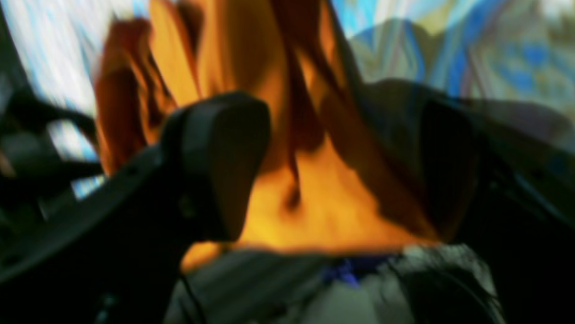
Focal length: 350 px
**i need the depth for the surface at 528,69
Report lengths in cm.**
~8.3 centimeters.

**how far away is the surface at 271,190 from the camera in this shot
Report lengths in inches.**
~5.4 inches.

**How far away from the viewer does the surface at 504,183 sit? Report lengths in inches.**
~2.7 inches.

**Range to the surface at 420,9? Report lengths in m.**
~0.101 meters.

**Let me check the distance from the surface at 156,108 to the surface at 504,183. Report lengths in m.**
~0.220 meters.

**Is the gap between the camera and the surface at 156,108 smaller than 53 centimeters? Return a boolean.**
True

